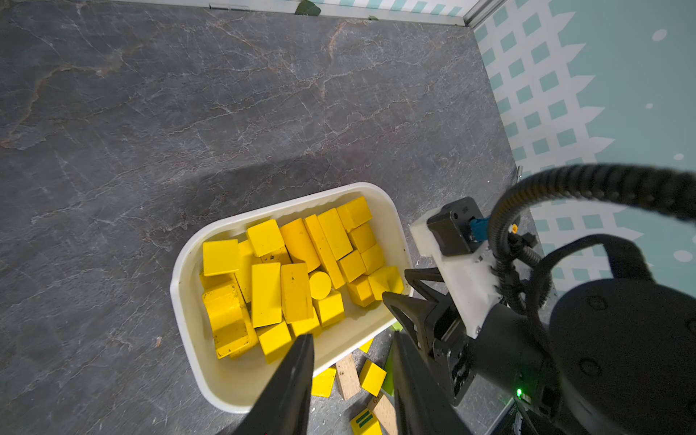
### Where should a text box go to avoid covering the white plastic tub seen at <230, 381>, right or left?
Right.

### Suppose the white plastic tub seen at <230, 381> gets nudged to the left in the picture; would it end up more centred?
No.

